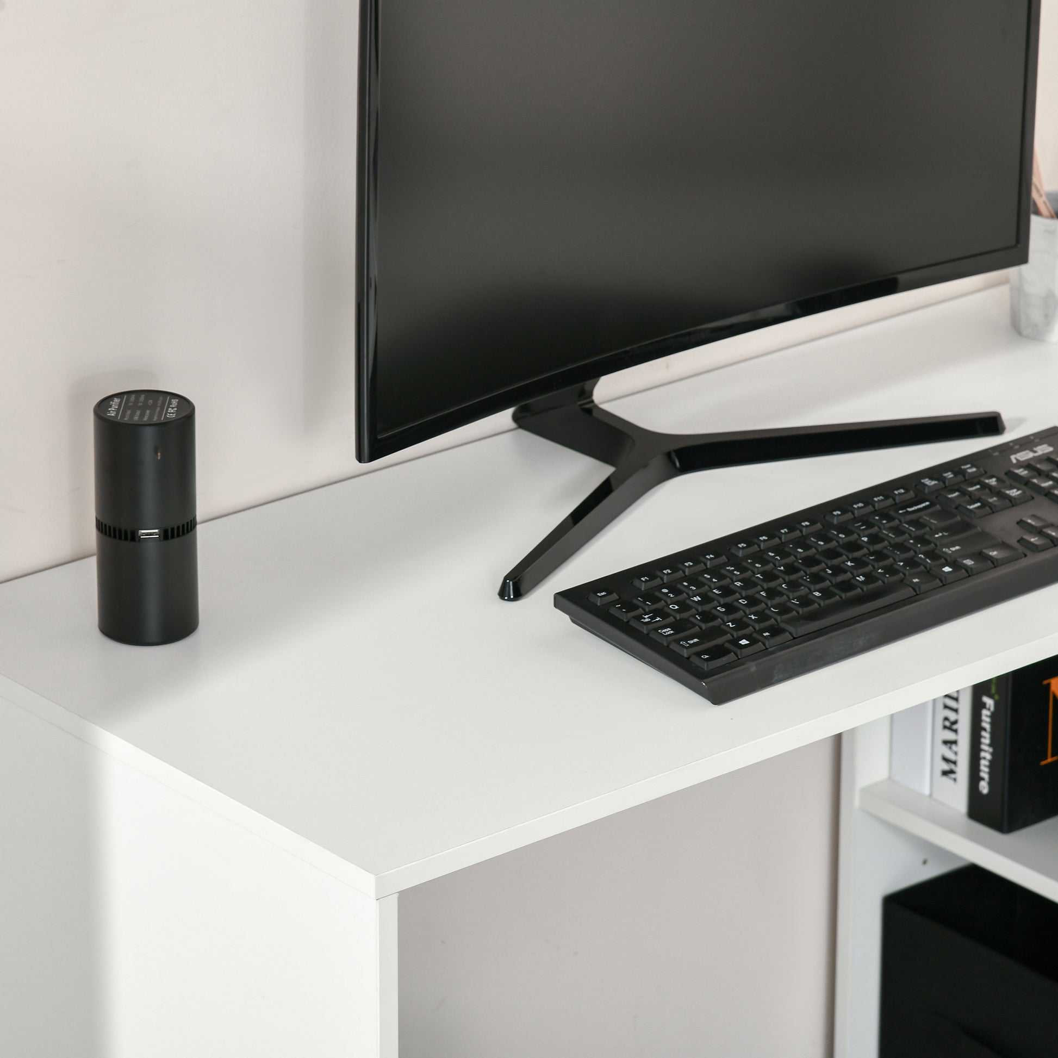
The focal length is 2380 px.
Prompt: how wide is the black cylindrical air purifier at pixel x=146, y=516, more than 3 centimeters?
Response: yes

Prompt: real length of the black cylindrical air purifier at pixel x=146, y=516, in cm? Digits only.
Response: 17

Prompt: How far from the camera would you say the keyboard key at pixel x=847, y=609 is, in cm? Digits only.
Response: 159

